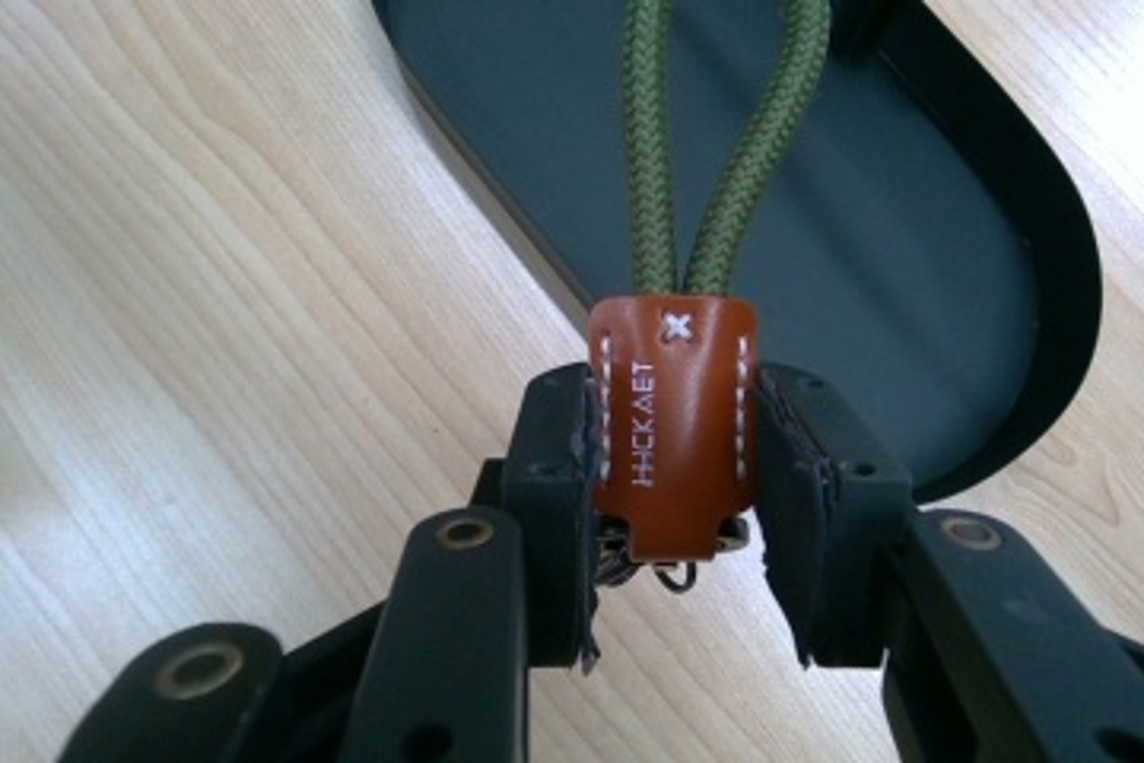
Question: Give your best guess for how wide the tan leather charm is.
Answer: 19 millimetres

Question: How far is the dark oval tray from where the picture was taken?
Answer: 250 millimetres

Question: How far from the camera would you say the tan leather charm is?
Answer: 84 millimetres

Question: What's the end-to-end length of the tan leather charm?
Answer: 32 millimetres

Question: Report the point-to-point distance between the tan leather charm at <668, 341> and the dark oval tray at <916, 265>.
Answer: 199 millimetres

